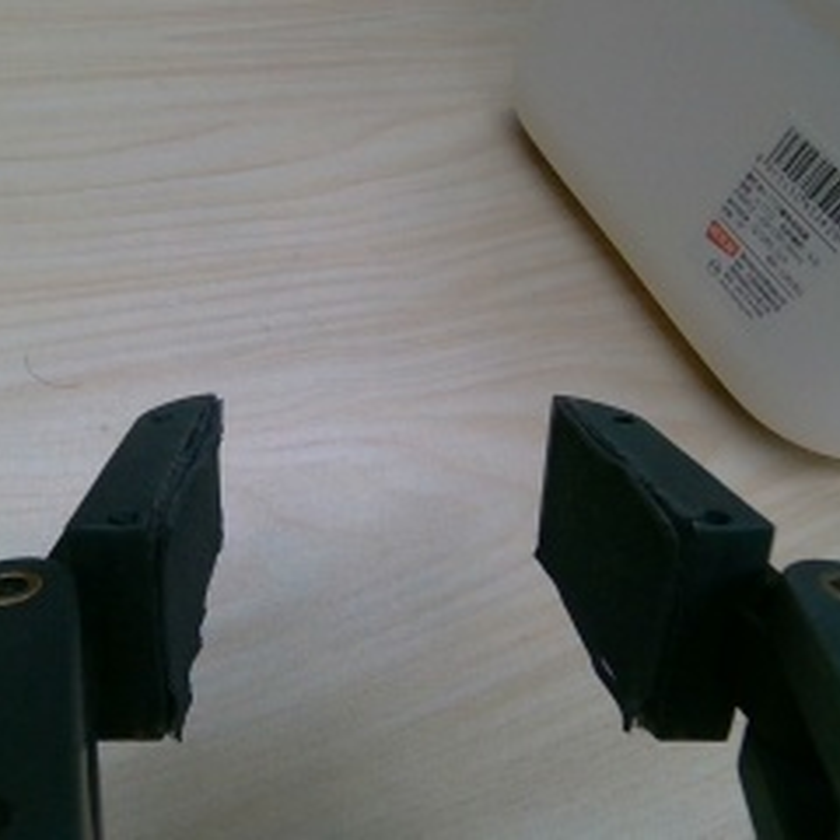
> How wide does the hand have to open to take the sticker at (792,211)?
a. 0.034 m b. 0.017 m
a.
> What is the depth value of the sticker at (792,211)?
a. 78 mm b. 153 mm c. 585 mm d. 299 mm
b.
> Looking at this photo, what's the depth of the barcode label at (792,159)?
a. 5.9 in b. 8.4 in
a.
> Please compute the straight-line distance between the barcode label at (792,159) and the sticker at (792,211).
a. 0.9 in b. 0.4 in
b.
